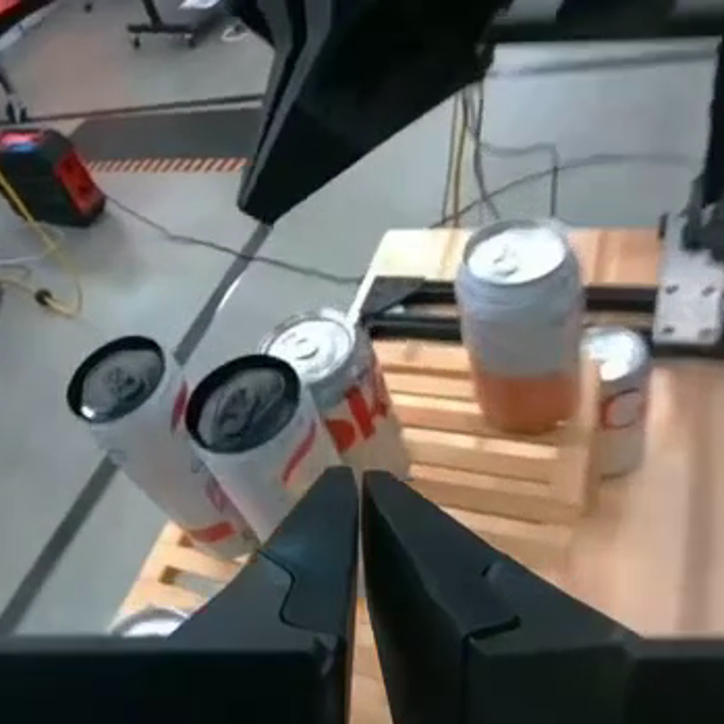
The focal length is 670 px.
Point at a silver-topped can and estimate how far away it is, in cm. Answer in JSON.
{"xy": [316, 341], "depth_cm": 35.1}
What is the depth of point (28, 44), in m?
5.045
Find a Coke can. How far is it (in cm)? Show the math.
Location: (252, 415)
Edges: (215, 473), (312, 402)
Apparent span = sqrt((312 - 215)^2 + (473 - 402)^2) = 120 px
True span ≈ 5.2 cm
Depth = focal length * true span / apparent span = 670 * 5.2 / 120 = 29.0 cm
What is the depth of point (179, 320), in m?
2.307
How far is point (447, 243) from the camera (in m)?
0.813
